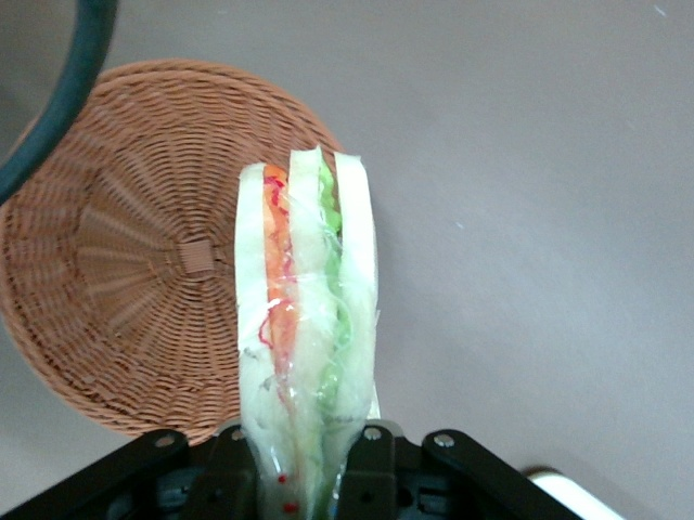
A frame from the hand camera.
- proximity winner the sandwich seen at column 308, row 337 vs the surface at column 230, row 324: The sandwich seen at column 308, row 337
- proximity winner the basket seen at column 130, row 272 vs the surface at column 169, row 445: The surface at column 169, row 445
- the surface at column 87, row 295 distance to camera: 36.0 cm
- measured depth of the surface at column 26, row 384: 38.3 cm
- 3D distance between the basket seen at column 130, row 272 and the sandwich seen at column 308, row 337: 28.8 cm
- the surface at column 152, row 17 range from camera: 34.7 cm
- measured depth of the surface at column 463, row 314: 37.1 cm
